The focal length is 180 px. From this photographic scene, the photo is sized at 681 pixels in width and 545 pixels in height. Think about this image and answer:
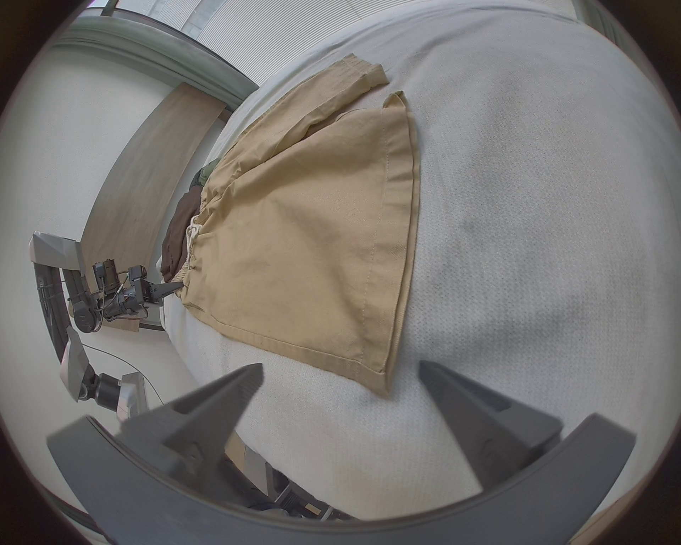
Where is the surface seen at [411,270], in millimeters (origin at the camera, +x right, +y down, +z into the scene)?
(39, -1, 97)

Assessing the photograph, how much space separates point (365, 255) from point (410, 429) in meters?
0.105

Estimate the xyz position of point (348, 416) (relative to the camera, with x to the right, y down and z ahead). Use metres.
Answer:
(0.005, 0.089, 0.097)

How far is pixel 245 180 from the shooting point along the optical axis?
0.231 meters

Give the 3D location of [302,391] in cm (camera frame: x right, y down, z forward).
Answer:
(-2.8, 8.7, 12.0)

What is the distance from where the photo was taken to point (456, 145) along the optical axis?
94 millimetres

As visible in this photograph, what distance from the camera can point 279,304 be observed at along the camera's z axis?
0.155 m

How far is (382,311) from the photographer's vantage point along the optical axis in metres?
0.099

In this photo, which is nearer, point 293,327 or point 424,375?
point 424,375

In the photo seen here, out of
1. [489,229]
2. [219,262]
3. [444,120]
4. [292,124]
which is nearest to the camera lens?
[489,229]

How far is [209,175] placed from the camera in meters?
0.422

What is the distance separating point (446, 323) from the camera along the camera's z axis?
81 millimetres

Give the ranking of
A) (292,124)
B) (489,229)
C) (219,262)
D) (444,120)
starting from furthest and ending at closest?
(219,262) > (292,124) > (444,120) > (489,229)

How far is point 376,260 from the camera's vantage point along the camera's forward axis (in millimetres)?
110

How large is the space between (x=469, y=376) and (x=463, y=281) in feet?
0.151

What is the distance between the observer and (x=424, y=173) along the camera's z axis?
105 millimetres

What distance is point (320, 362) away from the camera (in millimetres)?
116

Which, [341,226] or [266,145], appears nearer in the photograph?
[341,226]

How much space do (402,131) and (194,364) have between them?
1.457 ft

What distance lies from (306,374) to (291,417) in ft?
0.145

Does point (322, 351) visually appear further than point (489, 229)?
Yes

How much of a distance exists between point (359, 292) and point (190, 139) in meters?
1.367

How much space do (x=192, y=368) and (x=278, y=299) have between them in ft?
0.993
